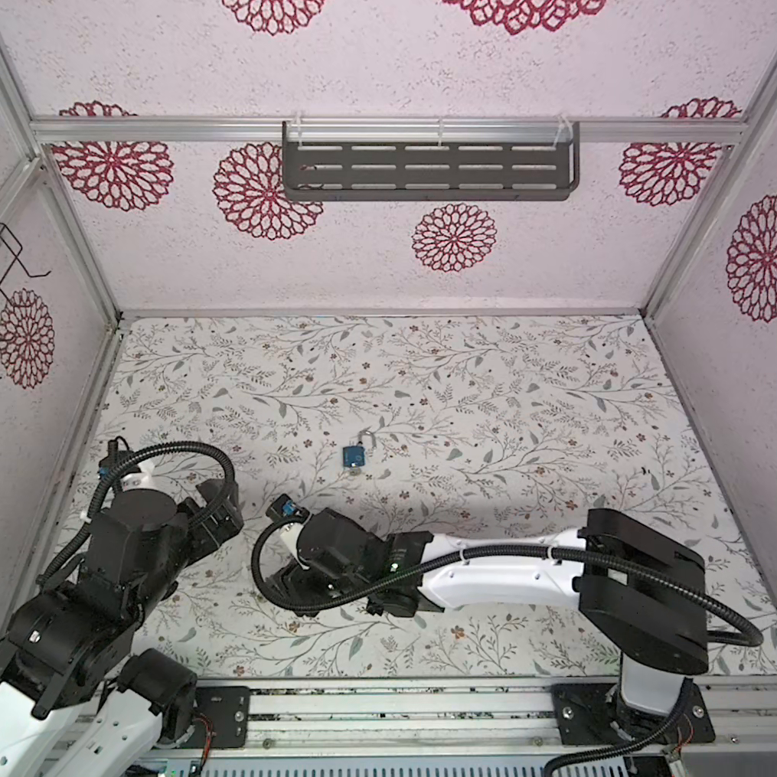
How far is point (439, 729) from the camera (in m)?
0.750
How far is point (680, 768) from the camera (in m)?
0.721
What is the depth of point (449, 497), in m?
0.964
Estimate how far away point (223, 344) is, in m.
1.187
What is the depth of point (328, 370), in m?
1.141
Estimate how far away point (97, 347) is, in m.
1.242
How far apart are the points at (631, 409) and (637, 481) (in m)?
0.156
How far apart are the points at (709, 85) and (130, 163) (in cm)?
97.5
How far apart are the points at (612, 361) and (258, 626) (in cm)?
83.2
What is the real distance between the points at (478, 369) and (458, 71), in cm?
53.8
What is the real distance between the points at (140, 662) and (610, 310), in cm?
111.7
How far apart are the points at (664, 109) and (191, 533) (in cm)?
97.9
